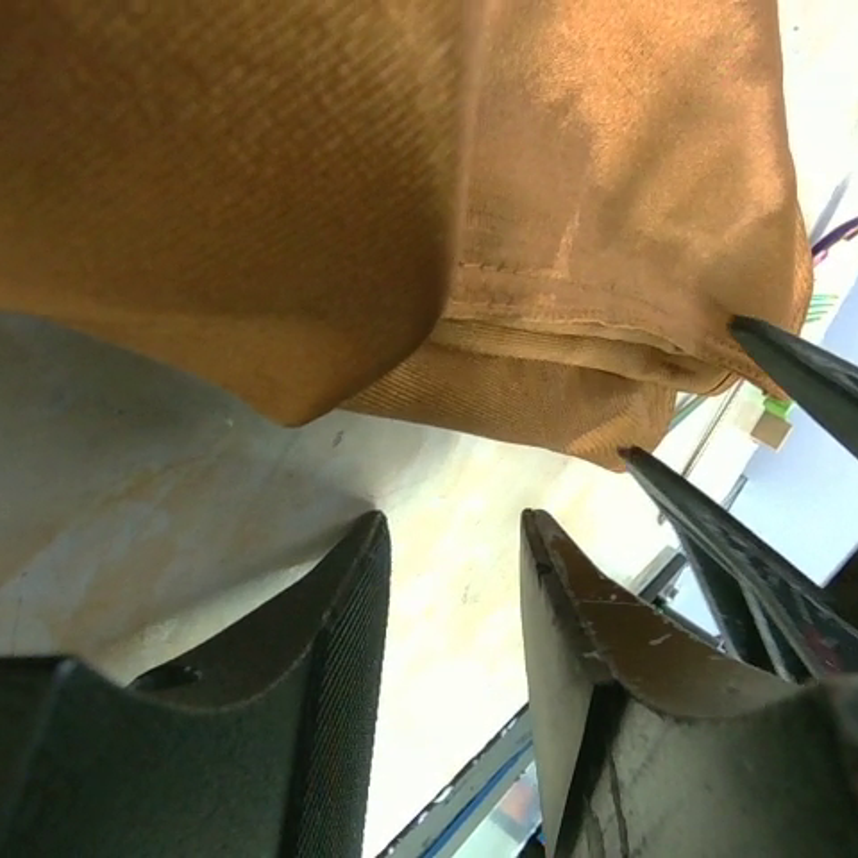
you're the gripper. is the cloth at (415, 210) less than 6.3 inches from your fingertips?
Yes.
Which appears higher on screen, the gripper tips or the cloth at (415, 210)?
The cloth at (415, 210).
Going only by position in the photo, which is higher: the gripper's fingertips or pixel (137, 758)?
The gripper's fingertips.
